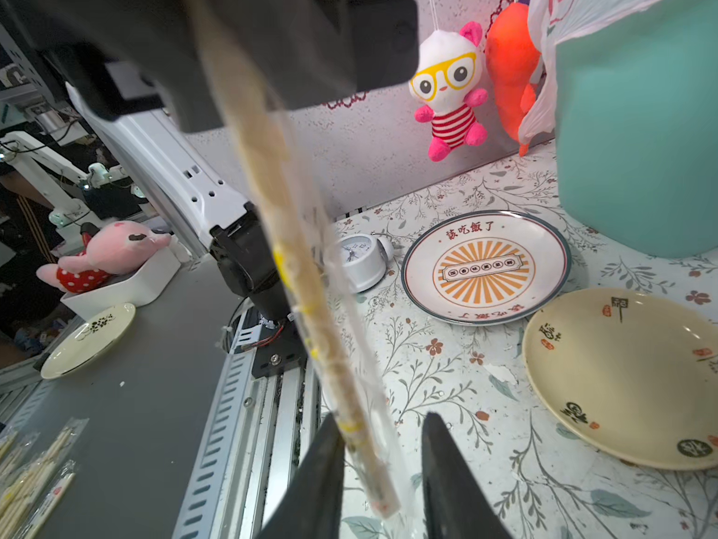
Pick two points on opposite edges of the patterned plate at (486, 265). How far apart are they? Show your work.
Real size: about 19.6 cm
Opposite edges: (402, 267), (569, 267)
Apparent size = 569 - 402 = 167 px
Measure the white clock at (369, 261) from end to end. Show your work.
Real size: about 7.9 cm
Opposite edges: (360, 233), (376, 283)
Apparent size = sqrt((376 - 360)^2 + (283 - 233)^2) = 52 px
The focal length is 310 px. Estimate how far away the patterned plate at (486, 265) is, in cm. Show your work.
Distance = focal length * real size / apparent size = 310 * 19.6 / 167 = 36.4 cm
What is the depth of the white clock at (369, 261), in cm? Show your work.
Distance = focal length * real size / apparent size = 310 * 7.9 / 52 = 47.1 cm
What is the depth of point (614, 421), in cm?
23.7
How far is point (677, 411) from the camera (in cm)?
23.0
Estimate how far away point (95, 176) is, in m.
0.96
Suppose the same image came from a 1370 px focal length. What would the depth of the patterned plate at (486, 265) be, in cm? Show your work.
Distance = focal length * real size / apparent size = 1370 * 19.6 / 167 = 160.8 cm
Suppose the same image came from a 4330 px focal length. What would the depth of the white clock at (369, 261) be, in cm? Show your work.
Distance = focal length * real size / apparent size = 4330 * 7.9 / 52 = 657.8 cm
